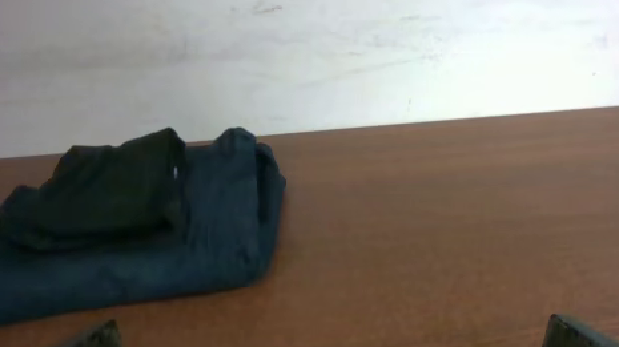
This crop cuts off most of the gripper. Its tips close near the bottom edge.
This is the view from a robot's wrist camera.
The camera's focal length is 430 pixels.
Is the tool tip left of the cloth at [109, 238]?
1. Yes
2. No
2.
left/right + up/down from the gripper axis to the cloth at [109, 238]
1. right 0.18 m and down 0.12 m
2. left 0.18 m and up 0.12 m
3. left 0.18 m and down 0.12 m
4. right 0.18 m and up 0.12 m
3.
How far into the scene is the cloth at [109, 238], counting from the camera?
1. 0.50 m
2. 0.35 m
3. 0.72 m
2.
